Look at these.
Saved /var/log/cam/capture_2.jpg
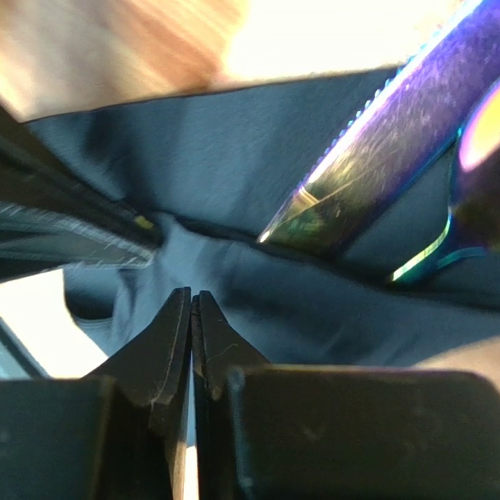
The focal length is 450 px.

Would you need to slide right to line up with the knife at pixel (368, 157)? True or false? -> true
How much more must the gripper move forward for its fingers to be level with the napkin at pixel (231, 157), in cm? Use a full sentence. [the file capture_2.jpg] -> The approach-axis offset between the TCP and the napkin at pixel (231, 157) is 2.4 centimeters.
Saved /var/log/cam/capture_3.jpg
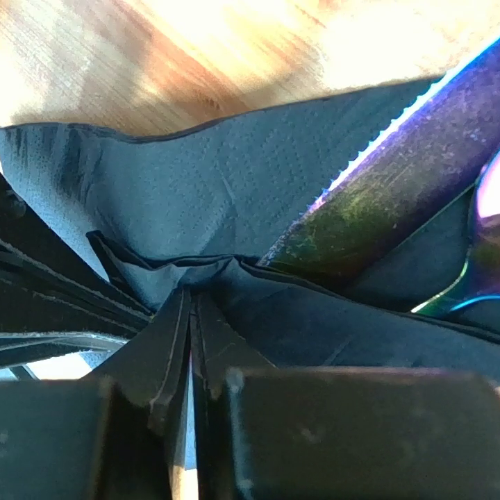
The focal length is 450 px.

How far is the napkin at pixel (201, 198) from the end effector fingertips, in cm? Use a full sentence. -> The napkin at pixel (201, 198) lies roughly 4.0 centimeters from the fingertips.
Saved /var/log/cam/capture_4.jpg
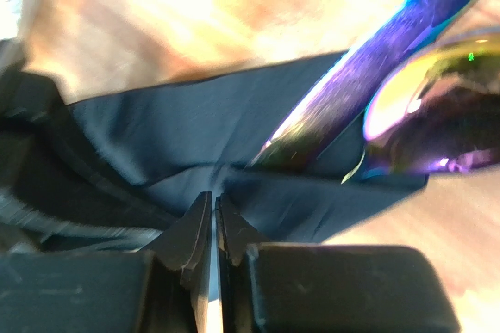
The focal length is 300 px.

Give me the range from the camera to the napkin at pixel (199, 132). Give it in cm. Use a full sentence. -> The estimated depth of the napkin at pixel (199, 132) from the camera is 14.3 centimeters.
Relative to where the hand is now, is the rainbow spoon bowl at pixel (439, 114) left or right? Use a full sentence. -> With respect to the fingers, the rainbow spoon bowl at pixel (439, 114) is located on the right.
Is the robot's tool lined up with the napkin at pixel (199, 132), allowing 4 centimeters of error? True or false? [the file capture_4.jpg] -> true
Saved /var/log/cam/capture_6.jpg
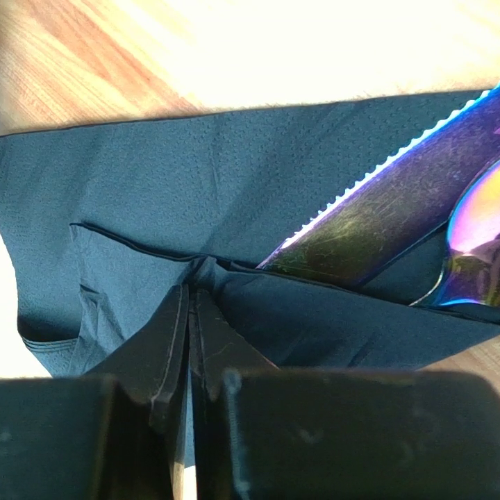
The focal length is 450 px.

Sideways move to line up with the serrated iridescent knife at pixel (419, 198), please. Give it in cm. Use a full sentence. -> With respect to the gripper tips, the lateral displacement of the serrated iridescent knife at pixel (419, 198) is 5.1 centimeters right.
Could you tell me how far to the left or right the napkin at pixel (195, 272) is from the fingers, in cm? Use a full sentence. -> The left/right displacement of the napkin at pixel (195, 272) relative to the tool tip is 0.2 centimeters right.
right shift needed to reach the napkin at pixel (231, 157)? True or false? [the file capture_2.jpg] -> true
